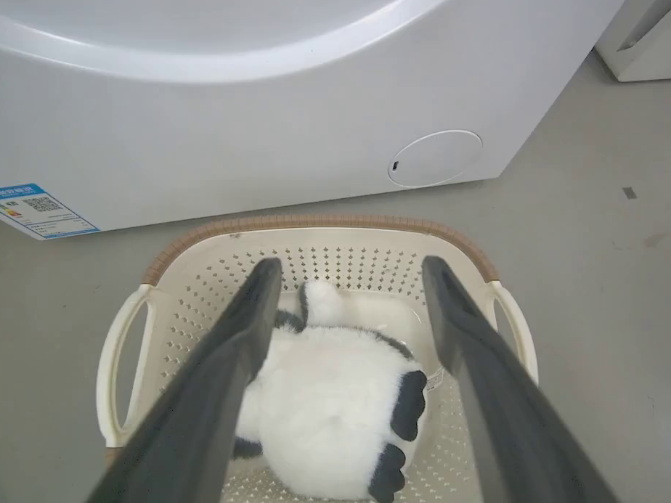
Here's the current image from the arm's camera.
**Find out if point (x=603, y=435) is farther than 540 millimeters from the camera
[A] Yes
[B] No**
B

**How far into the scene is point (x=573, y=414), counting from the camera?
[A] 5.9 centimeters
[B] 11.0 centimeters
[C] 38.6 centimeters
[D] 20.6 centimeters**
C

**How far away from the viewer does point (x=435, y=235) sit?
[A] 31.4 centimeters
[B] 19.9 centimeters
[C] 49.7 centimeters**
A

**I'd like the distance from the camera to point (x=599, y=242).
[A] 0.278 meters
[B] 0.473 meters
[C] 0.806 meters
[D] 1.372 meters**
B

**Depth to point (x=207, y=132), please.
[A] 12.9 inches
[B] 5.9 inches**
A

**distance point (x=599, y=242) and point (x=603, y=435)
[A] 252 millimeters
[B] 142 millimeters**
A

